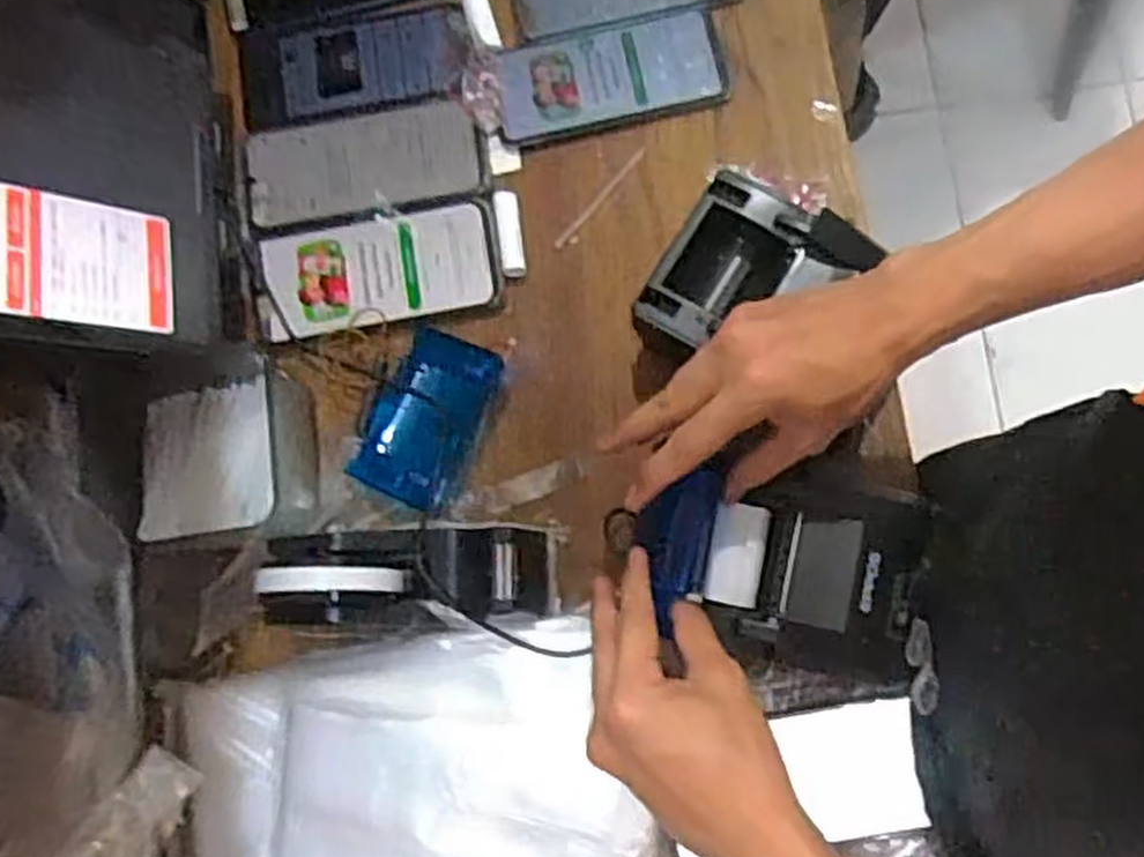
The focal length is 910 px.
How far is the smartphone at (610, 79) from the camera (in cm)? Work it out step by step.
Edge pixels: (497, 103), (722, 52)
Actual size across the line of sight ≈ 16.4 cm
Size in pixels = sqrt((722 - 497)^2 + (103 - 52)^2) = 231 px
Depth = focal length * actual size / size in pixels = 910 * 16.4 / 231 = 64.6 cm
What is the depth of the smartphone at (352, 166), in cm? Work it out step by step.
Edge pixels: (247, 187), (483, 144)
Actual size across the line of sight ≈ 16.9 cm
Size in pixels = sqrt((483 - 247)^2 + (187 - 144)^2) = 240 px
Depth = focal length * actual size / size in pixels = 910 * 16.9 / 240 = 64.1 cm
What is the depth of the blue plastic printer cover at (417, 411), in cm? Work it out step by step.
Edge pixels: (461, 338), (393, 503)
Actual size across the line of sight ≈ 11.7 cm
Size in pixels = sqrt((461 - 393)^2 + (503 - 338)^2) = 178 px
Depth = focal length * actual size / size in pixels = 910 * 11.7 / 178 = 59.8 cm
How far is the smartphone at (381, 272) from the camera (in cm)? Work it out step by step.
Edge pixels: (261, 293), (498, 251)
Actual size across the line of sight ≈ 16.5 cm
Size in pixels = sqrt((498 - 261)^2 + (293 - 251)^2) = 241 px
Depth = focal length * actual size / size in pixels = 910 * 16.5 / 241 = 62.3 cm
